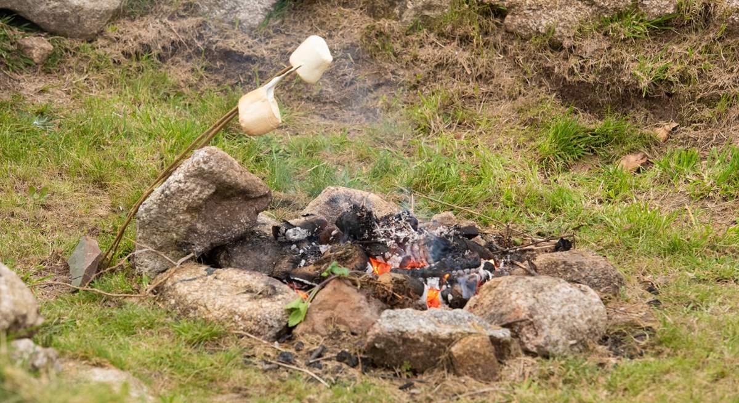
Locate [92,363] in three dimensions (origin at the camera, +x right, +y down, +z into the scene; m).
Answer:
(-1.30, 0.76, 3.87)

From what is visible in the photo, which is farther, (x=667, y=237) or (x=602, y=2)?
(x=602, y=2)

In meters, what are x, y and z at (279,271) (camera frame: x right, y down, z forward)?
(-0.53, 0.42, 4.90)

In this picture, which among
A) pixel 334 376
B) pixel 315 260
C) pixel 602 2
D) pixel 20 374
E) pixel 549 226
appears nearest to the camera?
pixel 20 374

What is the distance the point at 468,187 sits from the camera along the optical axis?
6.41 m

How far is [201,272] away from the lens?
15.6 feet

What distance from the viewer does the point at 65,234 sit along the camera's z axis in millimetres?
5602

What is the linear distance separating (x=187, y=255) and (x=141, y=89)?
9.87ft

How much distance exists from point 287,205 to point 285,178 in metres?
0.33

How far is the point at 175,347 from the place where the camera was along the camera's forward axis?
4148 millimetres

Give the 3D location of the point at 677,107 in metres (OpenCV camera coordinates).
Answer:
(2.57, -0.78, 6.86)

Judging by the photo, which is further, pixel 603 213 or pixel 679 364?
pixel 603 213

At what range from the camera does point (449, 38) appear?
7.64 m

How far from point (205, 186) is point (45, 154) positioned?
2.39 metres

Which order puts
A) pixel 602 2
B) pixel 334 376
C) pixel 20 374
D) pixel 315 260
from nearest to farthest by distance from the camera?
pixel 20 374 < pixel 334 376 < pixel 315 260 < pixel 602 2

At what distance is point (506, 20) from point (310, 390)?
4.59m

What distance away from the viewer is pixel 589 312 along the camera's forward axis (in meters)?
4.23

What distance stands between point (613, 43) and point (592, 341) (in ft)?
11.7

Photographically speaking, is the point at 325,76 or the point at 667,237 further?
the point at 325,76

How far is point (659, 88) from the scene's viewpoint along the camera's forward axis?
6.86 meters

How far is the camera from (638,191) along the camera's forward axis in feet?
20.8

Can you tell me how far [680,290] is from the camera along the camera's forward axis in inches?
193

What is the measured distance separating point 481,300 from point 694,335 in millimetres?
1103
